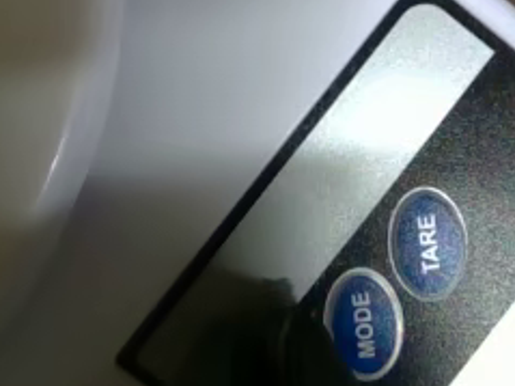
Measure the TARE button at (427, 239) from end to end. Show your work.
Actual span ≈ 1.5 cm
Edge pixels: (427, 188), (427, 300)
Apparent span = 300 - 188 = 112 px
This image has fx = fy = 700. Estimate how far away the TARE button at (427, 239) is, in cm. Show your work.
Distance = focal length × actual span / apparent span = 700 × 1.5 / 112 = 9.4 cm
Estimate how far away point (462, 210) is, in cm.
9.7
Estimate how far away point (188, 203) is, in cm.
9.6
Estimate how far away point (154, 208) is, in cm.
9.6
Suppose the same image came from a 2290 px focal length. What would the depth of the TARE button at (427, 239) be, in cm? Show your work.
Distance = focal length × actual span / apparent span = 2290 × 1.5 / 112 = 30.7 cm
